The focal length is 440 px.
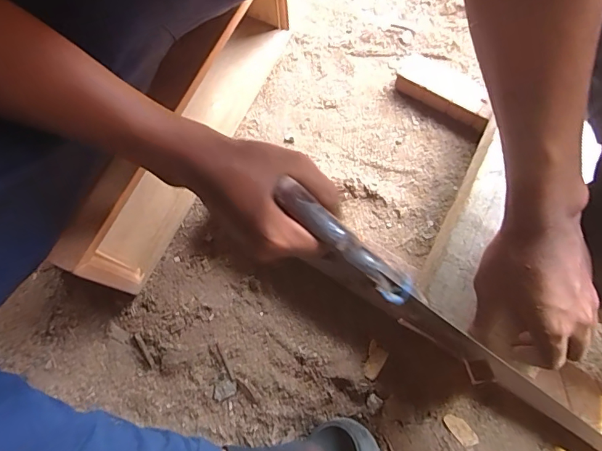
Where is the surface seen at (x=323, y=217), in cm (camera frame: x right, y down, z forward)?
(1.6, -0.6, 30.3)

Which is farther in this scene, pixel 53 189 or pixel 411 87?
pixel 411 87

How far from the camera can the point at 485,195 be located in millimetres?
432

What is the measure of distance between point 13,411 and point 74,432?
0.138ft

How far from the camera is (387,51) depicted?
1.989ft

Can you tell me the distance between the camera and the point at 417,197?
53.5 cm

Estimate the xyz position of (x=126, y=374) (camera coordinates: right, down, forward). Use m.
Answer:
(-0.193, 0.164, 0.478)

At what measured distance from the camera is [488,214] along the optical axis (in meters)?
0.42

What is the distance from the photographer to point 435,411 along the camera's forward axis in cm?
46.2

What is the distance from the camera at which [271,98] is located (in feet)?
1.89

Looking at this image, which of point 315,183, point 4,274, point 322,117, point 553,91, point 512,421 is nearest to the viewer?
point 553,91

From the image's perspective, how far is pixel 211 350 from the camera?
0.48 meters

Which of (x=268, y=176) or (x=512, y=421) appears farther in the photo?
(x=512, y=421)

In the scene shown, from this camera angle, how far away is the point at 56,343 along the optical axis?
48.9cm

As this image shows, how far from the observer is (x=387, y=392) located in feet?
1.53

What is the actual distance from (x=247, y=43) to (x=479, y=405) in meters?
0.51

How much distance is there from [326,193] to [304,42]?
1.231 ft

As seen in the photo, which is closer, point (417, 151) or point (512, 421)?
point (512, 421)

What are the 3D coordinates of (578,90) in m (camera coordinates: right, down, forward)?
(0.158, -0.077, 0.252)

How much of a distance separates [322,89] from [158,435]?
1.456 feet

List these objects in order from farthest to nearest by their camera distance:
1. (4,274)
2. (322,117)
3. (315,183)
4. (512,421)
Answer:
1. (322,117)
2. (512,421)
3. (4,274)
4. (315,183)

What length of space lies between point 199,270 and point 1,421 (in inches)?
9.93

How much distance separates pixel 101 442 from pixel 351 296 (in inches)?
11.42
